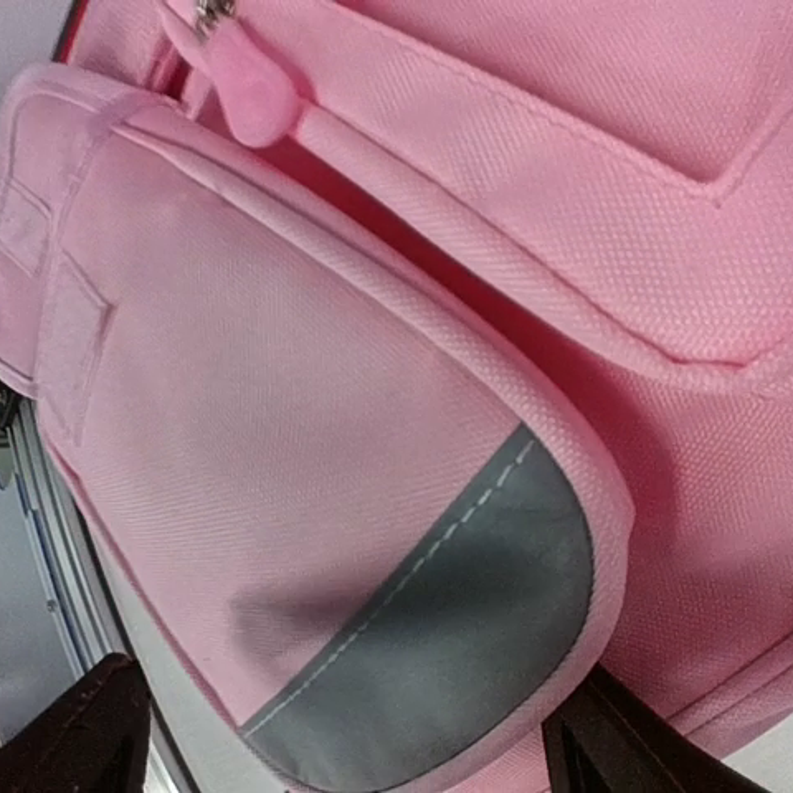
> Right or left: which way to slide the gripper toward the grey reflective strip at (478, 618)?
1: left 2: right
2
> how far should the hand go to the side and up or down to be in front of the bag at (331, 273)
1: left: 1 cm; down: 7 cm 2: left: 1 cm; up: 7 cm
2
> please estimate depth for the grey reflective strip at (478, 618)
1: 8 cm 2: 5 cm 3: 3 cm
1
